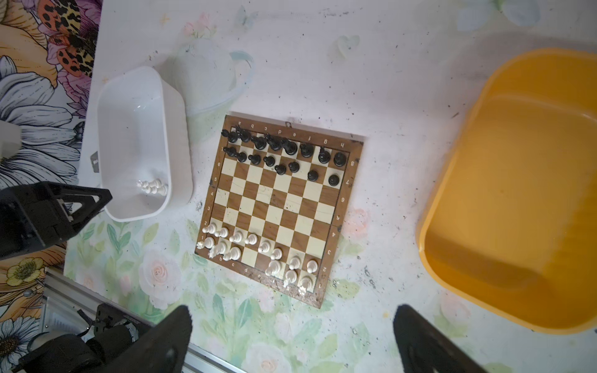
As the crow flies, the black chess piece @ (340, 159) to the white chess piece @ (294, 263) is 156 millimetres.
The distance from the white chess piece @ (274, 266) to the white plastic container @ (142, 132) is 385 millimetres.
